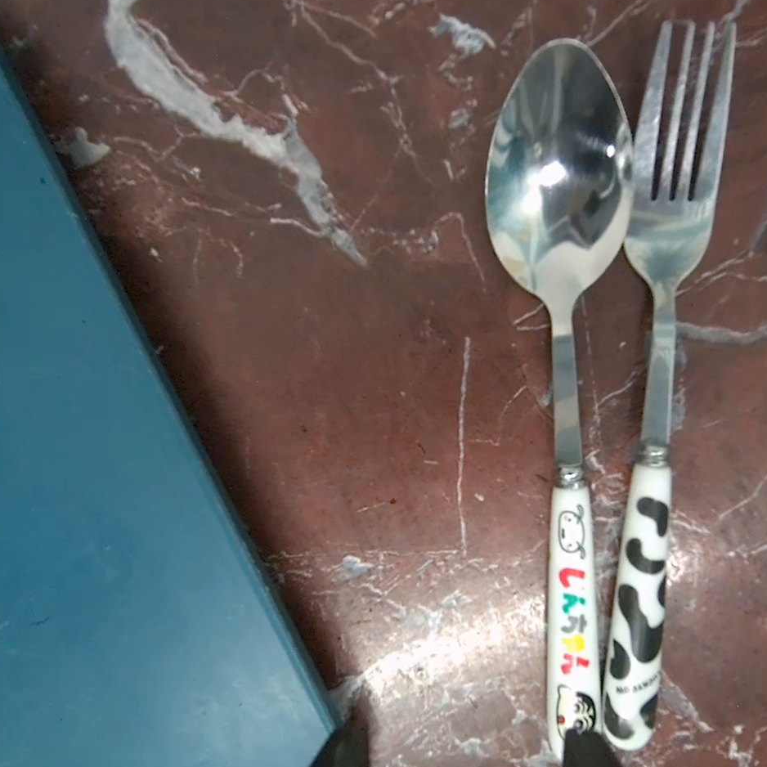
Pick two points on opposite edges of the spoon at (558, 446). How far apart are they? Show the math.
True span ≈ 17.7 cm
Edges: (558, 40), (558, 755)
Span in the image = 755 - 40 = 715 px
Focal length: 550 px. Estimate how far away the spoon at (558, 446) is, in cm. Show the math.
Distance = focal length × true span / span in the image = 550 × 17.7 / 715 = 13.6 cm
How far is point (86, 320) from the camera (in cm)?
15.3
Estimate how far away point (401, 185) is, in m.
0.148
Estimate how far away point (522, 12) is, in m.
0.140
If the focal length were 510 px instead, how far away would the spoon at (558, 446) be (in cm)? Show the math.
Distance = focal length × true span / span in the image = 510 × 17.7 / 715 = 12.6 cm
